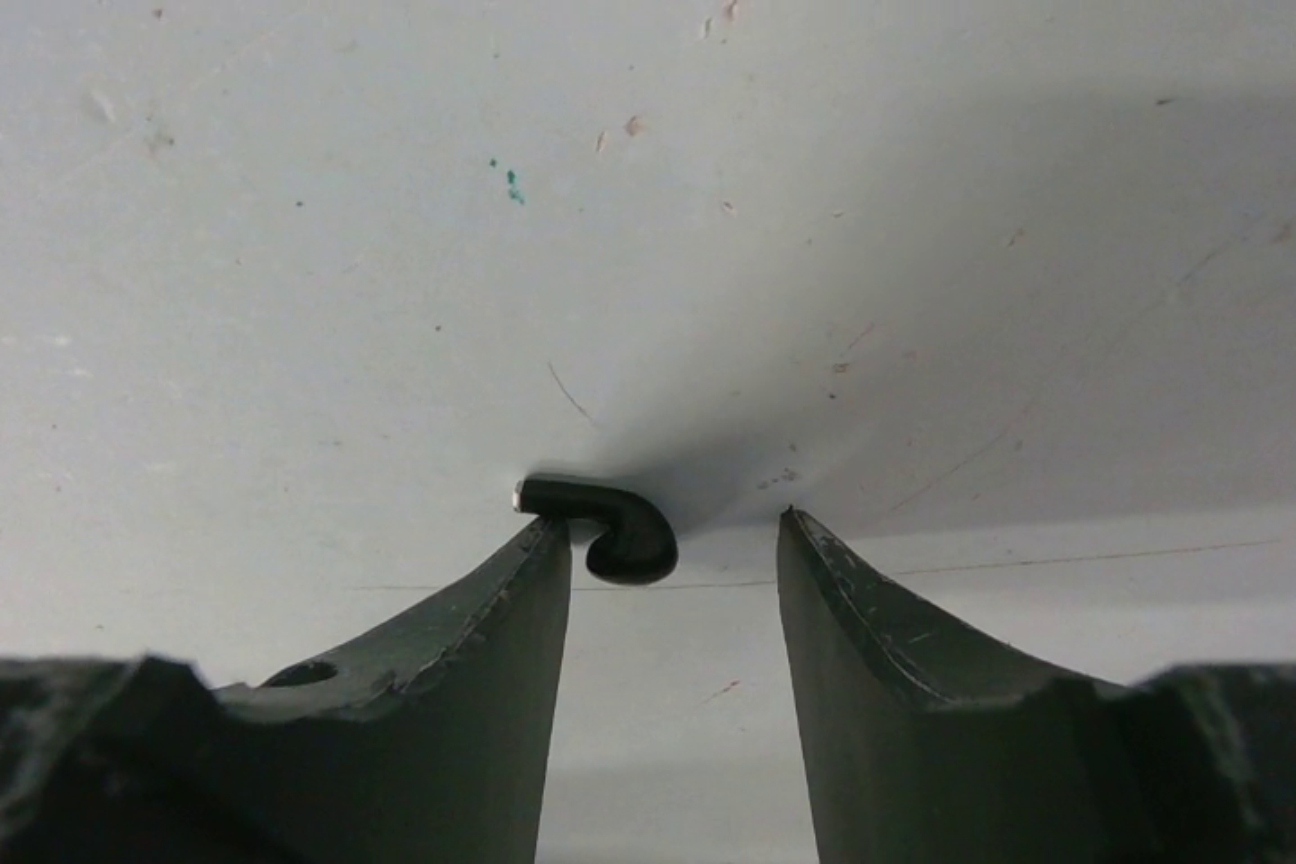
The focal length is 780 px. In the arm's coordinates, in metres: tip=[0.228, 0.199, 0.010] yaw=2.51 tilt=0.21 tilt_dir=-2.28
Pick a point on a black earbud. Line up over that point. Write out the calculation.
Black earbud: at (634, 553)
Spot straight below the gripper: (673, 524)
Gap right in the picture ≈ -0.008 m
Gap up in the picture ≈ -0.005 m
Picture right, in the arm's axes = (cos(yaw), sin(yaw)) = (cos(2.51), sin(2.51)) = (-0.807, 0.590)
Picture up, in the arm's axes = (-sin(yaw), cos(yaw)) = (-0.590, -0.807)
Move = gap right × picture right + gap up × picture up = -0.008 × (-0.807, 0.590) + (-0.005) × (-0.590, -0.807) = (0.009, -0.001) m
Goal = tip + move = (0.228, 0.199) + (0.009, -0.001) = (0.237, 0.198) m
Distance to move = √(0.009² + (-0.001)²) = 0.009 m
Already lined up (within 0.02 m)? 0.009 < 0.02, so yes
